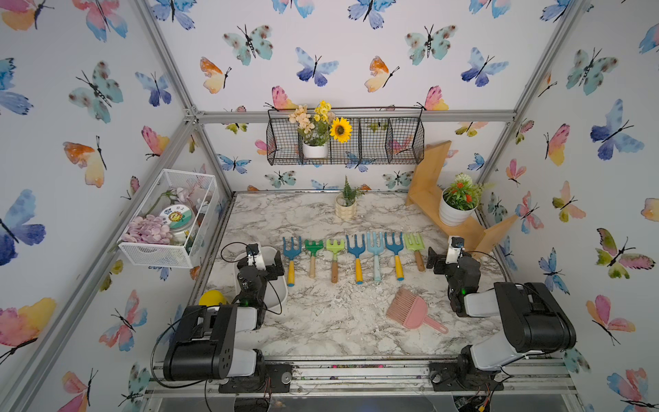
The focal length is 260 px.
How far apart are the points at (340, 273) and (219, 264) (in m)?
0.469
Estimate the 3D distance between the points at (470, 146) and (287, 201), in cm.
81.5
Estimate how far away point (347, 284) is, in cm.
94.4
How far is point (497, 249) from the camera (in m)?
1.094
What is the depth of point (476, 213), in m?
1.172
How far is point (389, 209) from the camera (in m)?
1.175
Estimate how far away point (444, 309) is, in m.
0.883
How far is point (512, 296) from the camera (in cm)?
50.2
